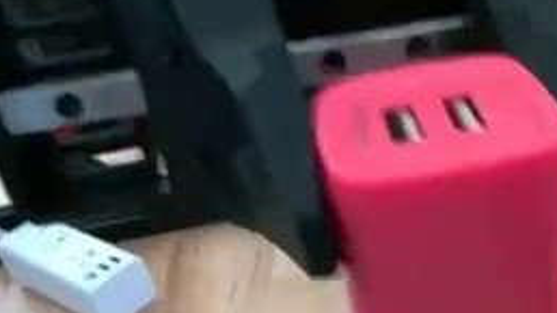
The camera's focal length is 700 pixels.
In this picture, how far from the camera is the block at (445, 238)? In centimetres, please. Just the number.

8.7

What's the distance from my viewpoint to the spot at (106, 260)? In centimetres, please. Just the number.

54.0

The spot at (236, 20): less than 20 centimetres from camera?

yes

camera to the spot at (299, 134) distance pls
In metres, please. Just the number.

0.107

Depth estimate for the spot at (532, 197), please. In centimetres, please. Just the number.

8.4

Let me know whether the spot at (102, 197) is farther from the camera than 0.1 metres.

yes

